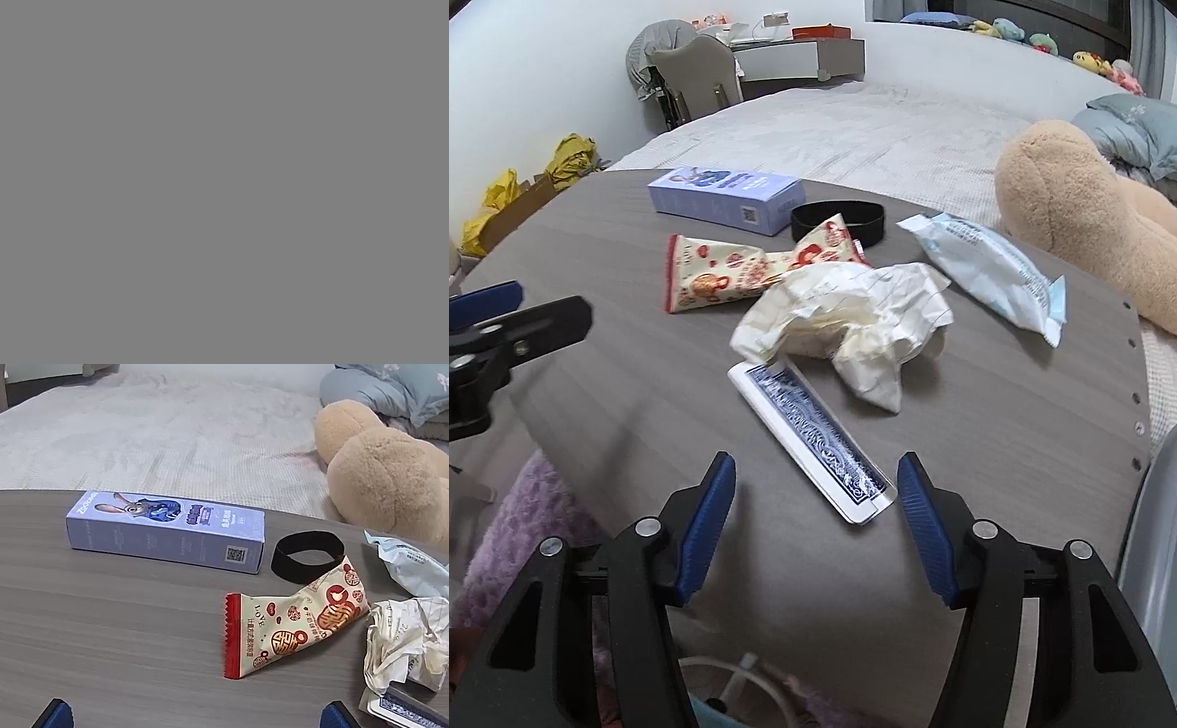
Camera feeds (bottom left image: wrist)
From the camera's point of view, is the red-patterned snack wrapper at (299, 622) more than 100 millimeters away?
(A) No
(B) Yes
B
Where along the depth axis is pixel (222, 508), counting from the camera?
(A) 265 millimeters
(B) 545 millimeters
A
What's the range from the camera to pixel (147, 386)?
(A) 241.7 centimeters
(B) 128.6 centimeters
B
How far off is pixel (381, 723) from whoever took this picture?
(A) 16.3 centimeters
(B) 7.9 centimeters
A
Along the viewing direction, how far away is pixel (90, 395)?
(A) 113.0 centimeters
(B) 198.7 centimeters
A
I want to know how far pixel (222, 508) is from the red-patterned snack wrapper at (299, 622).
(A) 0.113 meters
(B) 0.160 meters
A
